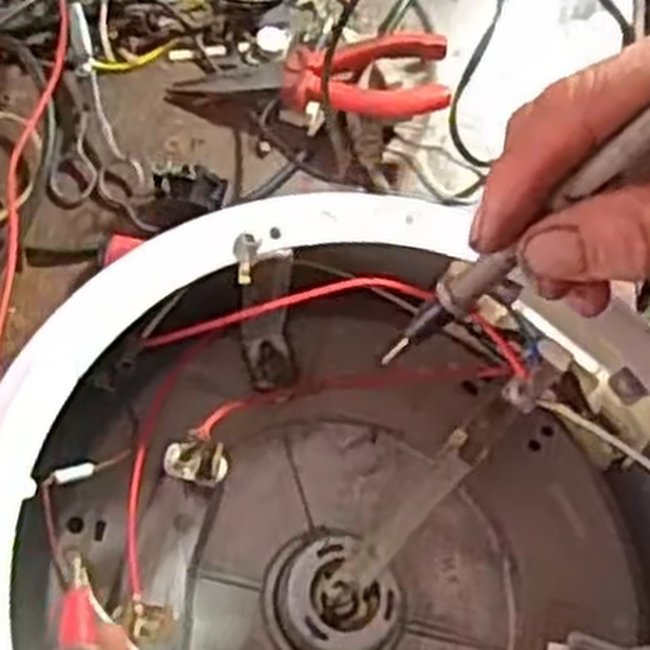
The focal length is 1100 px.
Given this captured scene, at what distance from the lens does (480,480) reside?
41.1 cm

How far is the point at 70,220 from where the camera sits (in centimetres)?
55.8

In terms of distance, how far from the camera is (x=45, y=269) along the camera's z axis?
1.788 feet

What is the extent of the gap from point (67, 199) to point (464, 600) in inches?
11.26

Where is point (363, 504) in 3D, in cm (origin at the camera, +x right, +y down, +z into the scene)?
(1.3, 6.5, 41.2)

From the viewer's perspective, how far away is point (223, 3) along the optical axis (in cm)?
59.7

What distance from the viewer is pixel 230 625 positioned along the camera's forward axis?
391mm

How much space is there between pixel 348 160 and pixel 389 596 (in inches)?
10.92

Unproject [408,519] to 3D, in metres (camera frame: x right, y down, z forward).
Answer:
(0.027, 0.064, 0.382)

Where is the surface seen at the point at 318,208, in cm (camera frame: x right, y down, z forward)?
(-0.3, -3.9, 36.6)

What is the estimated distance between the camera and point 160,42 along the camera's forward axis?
0.59 meters

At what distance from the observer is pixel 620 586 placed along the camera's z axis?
40.0 cm

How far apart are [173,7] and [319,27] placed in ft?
0.27

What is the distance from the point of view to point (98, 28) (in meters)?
0.59

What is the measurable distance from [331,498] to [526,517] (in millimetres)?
69

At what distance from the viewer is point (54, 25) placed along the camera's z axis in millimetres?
575
